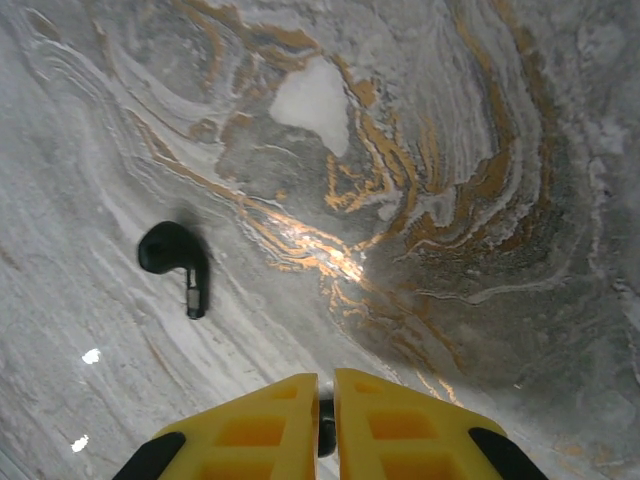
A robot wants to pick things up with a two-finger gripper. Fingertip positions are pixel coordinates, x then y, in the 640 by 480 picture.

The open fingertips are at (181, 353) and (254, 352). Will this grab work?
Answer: No

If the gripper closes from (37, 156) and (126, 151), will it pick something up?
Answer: No

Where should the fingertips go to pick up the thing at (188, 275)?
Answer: [[135, 282], [242, 216]]

